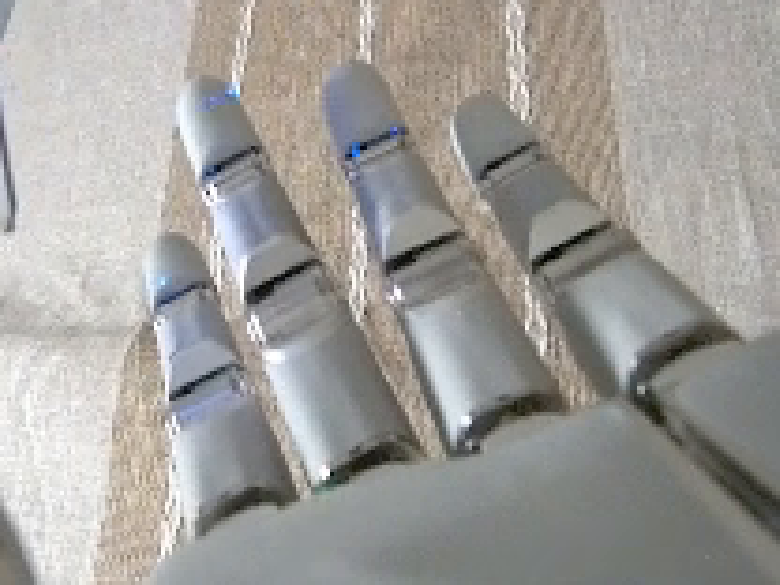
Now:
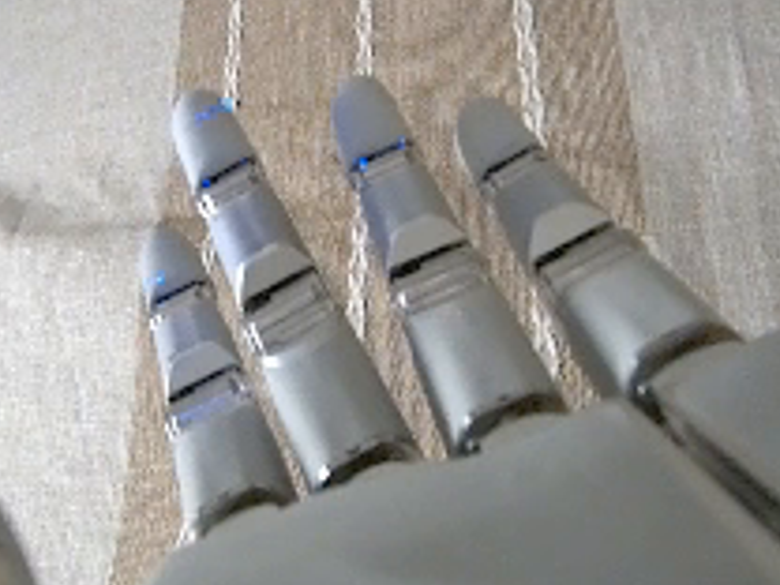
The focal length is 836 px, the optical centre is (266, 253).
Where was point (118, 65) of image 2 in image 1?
[108, 162]
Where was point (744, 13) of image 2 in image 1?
[750, 155]
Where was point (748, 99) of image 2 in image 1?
[755, 245]
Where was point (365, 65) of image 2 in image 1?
hidden
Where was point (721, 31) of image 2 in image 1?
[727, 172]
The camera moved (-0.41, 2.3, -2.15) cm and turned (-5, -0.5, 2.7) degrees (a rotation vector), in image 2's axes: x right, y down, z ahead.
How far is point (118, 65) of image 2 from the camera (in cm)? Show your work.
Match in image 1: (108, 162)
Lens distortion: small, but non-square pixels can throw off triangulation
Estimated depth ≈ 70.2 cm
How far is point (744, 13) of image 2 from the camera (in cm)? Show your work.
Match in image 1: (750, 155)
Lens distortion: small, but non-square pixels can throw off triangulation
Estimated depth ≈ 46.3 cm
